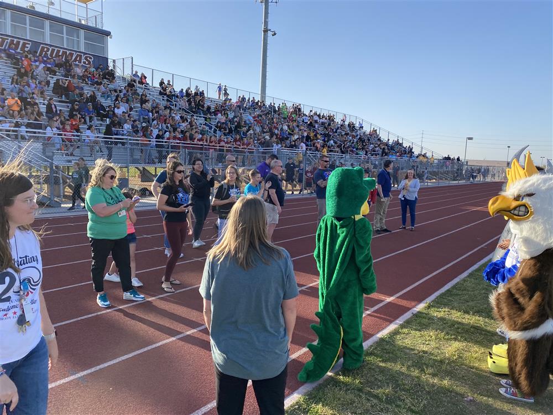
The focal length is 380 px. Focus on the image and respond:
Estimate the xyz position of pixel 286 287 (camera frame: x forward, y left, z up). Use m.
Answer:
(2.15, -0.06, -0.45)

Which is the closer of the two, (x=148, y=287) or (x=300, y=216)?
(x=148, y=287)

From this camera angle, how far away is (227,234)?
219 centimetres

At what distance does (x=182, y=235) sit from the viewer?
5.67 m

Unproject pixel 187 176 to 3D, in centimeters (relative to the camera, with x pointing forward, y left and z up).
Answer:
(922, 216, 74)

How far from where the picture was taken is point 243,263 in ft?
6.77

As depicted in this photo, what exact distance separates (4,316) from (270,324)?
4.39 feet

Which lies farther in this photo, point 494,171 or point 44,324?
point 494,171

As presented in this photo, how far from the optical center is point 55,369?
357cm

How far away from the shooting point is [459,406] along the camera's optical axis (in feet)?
10.5

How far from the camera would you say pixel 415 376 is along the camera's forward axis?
11.7 ft

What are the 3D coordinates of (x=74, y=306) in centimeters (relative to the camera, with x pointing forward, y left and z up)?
(497, 262, -128)

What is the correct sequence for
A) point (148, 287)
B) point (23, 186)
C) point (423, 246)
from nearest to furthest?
point (23, 186) < point (148, 287) < point (423, 246)

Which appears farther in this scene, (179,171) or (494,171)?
(494,171)

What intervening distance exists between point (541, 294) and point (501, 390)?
1014 mm

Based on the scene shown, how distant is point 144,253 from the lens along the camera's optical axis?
25.1 feet

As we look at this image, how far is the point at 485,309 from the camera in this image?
5246 mm

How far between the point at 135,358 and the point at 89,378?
0.46 metres

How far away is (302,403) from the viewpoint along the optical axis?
313cm

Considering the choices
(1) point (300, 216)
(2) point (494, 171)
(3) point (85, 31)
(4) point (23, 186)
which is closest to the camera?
(4) point (23, 186)

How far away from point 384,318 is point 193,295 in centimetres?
266

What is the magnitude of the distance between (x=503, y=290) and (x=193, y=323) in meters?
3.31

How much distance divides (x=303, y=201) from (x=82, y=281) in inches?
463
